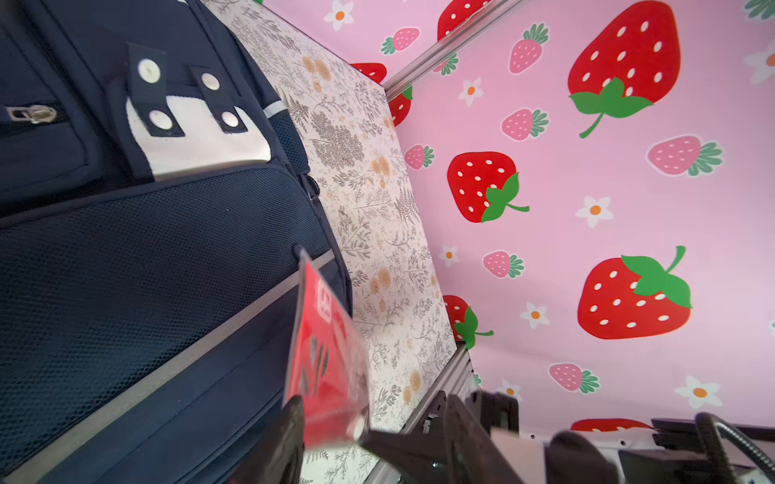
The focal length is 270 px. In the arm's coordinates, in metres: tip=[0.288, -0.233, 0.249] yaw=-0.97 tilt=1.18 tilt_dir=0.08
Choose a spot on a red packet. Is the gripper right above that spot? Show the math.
Red packet: at (327, 375)
Where the gripper would land: (207, 406)
Gap right in the image ≈ 0.023 m
Gap up in the image ≈ 0.014 m
Image right, in the arm's axes = (cos(yaw), sin(yaw)) = (cos(-0.97), sin(-0.97)) = (0.565, -0.825)
Image up, in the arm's axes = (-sin(yaw), cos(yaw)) = (0.825, 0.565)
Move = gap right × image right + gap up × image up = 0.023 × (0.565, -0.825) + 0.014 × (0.825, 0.565) = (0.025, -0.011) m
New position = tip + move = (0.288, -0.233) + (0.025, -0.011) = (0.313, -0.244) m
Distance to move = √(0.025² + (-0.011)²) = 0.027 m
Lined up (within 0.02 m)? 0.027 ≥ 0.02, so no
